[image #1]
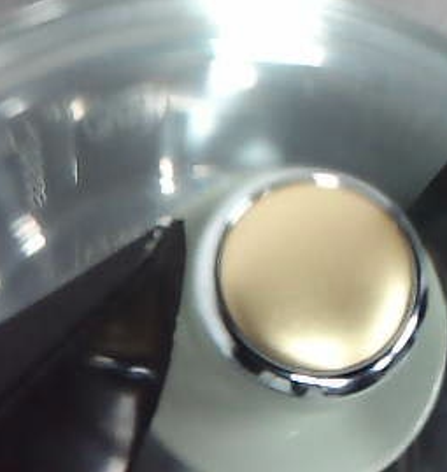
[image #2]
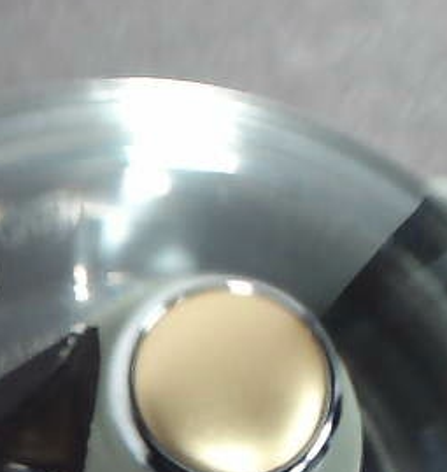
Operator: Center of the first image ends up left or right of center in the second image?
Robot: Left.
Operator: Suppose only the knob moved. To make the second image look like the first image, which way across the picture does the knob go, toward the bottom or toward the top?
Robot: Toward the top.
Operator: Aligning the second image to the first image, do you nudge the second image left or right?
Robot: Right.
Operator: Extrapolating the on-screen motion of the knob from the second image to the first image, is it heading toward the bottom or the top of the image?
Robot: The top.
